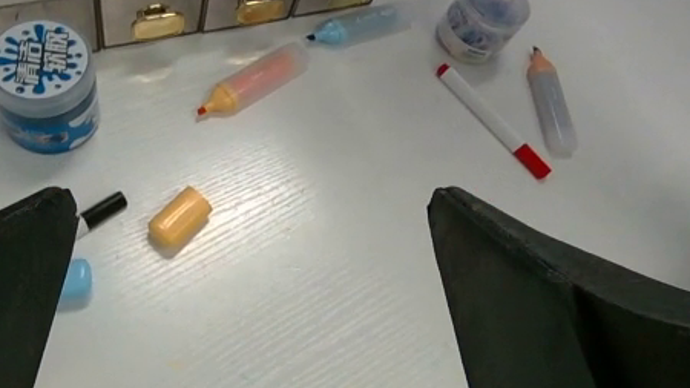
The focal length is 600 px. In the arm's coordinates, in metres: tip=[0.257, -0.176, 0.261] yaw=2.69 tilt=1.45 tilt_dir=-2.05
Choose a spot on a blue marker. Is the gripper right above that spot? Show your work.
Blue marker: pixel (354, 28)
Going straight down, the gripper lands at: (188, 376)
Gap right in the image ≈ 0.118 m
Gap up in the image ≈ 0.273 m
Image right, in the arm's axes = (cos(yaw), sin(yaw)) = (cos(2.69), sin(2.69)) = (-0.900, 0.436)
Image up, in the arm's axes = (-sin(yaw), cos(yaw)) = (-0.436, -0.900)
Move = gap right × image right + gap up × image up = 0.118 × (-0.900, 0.436) + 0.273 × (-0.436, -0.900) = (-0.225, -0.194) m
New position = tip + move = (0.257, -0.176) + (-0.225, -0.194) = (0.032, -0.370) m
Distance to move = √((-0.225)² + (-0.194)²) = 0.297 m
Lined up (within 0.02 m)? 0.297 ≥ 0.02, so no
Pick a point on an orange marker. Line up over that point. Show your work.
Orange marker: pixel (256, 78)
Going straight down, the gripper lands at: (188, 376)
Gap right in the image ≈ 0.036 m
Gap up in the image ≈ 0.210 m
Image right, in the arm's axes = (cos(yaw), sin(yaw)) = (cos(2.69), sin(2.69)) = (-0.900, 0.436)
Image up, in the arm's axes = (-sin(yaw), cos(yaw)) = (-0.436, -0.900)
Move = gap right × image right + gap up × image up = 0.036 × (-0.900, 0.436) + 0.210 × (-0.436, -0.900) = (-0.124, -0.173) m
New position = tip + move = (0.257, -0.176) + (-0.124, -0.173) = (0.133, -0.349) m
Distance to move = √((-0.124)² + (-0.173)²) = 0.213 m
Lined up before moving (within 0.02 m)? 0.213 ≥ 0.02, so no
